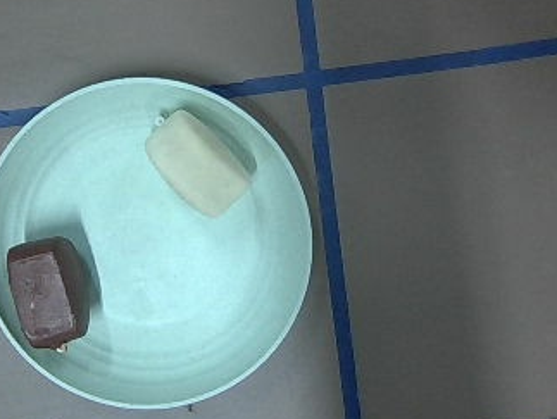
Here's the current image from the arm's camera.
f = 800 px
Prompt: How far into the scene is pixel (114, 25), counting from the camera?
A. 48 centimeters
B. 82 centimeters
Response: A.

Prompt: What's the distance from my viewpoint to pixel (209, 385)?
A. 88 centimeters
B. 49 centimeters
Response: B.

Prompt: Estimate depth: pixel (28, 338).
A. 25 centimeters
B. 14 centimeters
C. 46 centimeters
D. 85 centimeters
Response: C.

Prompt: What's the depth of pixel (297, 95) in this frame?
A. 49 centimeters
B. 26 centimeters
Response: A.

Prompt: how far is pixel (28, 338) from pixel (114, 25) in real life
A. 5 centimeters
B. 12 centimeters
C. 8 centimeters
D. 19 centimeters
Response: D.

